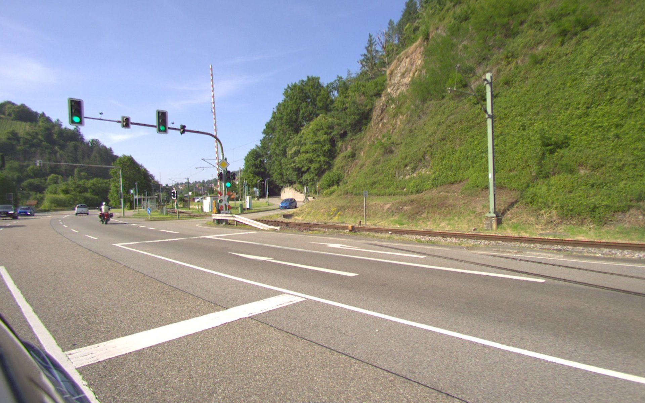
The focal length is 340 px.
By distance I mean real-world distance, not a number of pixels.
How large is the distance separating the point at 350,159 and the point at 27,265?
5739 cm

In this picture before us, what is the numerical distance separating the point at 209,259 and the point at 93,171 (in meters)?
37.0

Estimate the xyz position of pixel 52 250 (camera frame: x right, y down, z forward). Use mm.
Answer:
(-11034, 2002, 13938)

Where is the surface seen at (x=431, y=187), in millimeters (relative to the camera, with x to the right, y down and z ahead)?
(8459, -959, 24898)

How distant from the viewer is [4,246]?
15.6 meters

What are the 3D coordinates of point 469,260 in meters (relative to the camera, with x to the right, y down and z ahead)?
(4.19, 1.61, 9.24)

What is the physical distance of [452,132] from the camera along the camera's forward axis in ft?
89.4

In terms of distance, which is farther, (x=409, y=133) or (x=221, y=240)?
(x=409, y=133)

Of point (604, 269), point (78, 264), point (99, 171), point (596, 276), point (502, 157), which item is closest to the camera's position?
point (596, 276)

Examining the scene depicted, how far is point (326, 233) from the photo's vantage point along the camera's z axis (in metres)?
20.3

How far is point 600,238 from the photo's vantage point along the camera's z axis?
520 inches

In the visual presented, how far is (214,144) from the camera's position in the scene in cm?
2465

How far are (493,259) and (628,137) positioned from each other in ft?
44.4

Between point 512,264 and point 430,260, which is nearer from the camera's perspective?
point 512,264

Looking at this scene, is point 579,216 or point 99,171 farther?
point 99,171

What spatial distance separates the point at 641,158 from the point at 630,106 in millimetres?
4256

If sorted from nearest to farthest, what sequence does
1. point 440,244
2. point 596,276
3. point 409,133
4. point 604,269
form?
1. point 596,276
2. point 604,269
3. point 440,244
4. point 409,133

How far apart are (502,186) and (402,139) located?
14.4m

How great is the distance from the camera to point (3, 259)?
1143cm

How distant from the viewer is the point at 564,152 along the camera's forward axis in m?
18.2

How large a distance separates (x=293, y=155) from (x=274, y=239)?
59.0 m

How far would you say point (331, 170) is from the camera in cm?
6927

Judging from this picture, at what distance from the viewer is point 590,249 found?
10.8 meters
